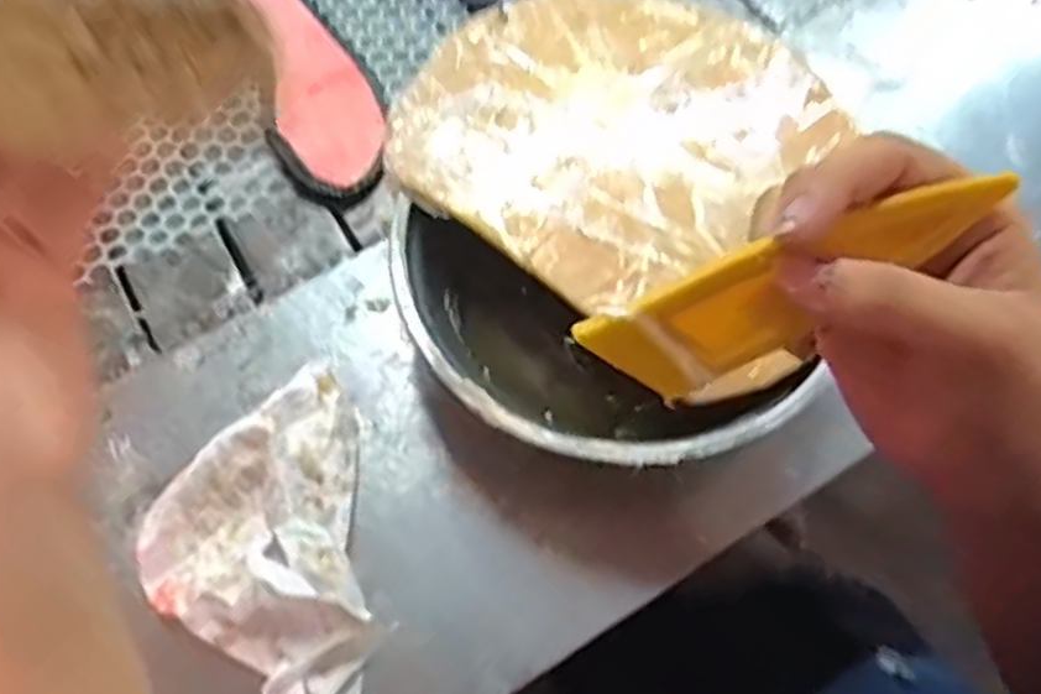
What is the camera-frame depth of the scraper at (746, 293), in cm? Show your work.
Edge pixels: (610, 366), (1019, 177)
True span across the line of sight ≈ 12.8 cm
Span in pixels = √((1019 − 610)² + (366 − 177)²) = 451 px
Focal length ≈ 870 px
Depth = focal length × true span ÷ span in pixels = 870 × 12.8 ÷ 451 = 24.7 cm
